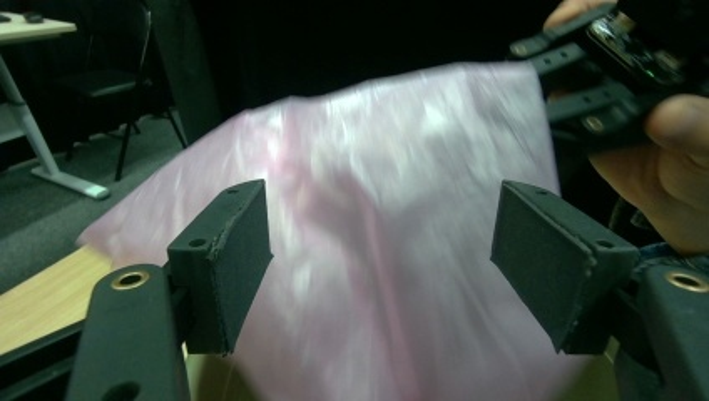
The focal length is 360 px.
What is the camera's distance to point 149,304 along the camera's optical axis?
0.198 feet

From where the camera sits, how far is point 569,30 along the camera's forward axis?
0.179m

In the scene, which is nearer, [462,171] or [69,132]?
[462,171]

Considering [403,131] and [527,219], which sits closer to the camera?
[527,219]

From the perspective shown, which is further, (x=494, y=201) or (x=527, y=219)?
(x=494, y=201)

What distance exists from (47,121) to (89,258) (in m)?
1.889

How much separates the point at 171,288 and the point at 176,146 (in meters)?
2.266

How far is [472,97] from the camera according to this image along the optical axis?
0.520ft

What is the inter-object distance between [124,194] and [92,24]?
0.982m

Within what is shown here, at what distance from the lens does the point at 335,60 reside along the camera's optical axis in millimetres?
1132

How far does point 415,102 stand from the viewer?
162 mm

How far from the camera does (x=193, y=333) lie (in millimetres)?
75

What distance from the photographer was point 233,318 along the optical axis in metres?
0.080

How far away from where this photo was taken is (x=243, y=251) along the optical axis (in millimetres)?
87

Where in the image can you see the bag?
(377,251)

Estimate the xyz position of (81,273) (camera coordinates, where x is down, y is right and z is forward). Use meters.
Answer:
(0.090, -0.339, 0.446)

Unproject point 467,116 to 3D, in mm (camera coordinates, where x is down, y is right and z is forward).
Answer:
(-37, 49, 156)

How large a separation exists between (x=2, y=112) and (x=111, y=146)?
530 millimetres
